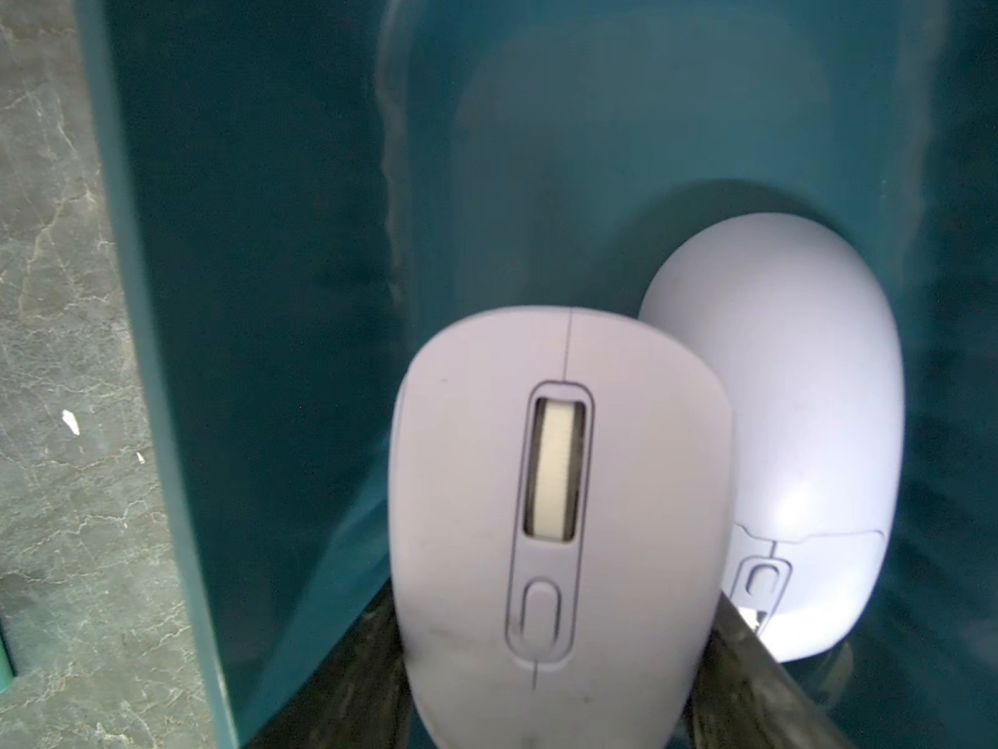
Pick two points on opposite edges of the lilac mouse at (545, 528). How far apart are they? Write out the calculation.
True span ≈ 5.4 cm
Edges: (389, 528), (727, 528)
Span in pixels = 727 - 389 = 338 px
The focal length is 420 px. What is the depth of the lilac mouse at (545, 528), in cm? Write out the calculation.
Distance = focal length · true span / span in pixels = 420 · 5.4 / 338 = 6.7 cm
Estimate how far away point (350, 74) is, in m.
0.11
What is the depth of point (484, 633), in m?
0.07
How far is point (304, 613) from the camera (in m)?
0.10
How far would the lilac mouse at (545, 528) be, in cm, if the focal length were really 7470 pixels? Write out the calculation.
Distance = focal length · true span / span in pixels = 7470 · 5.4 / 338 = 119.3 cm
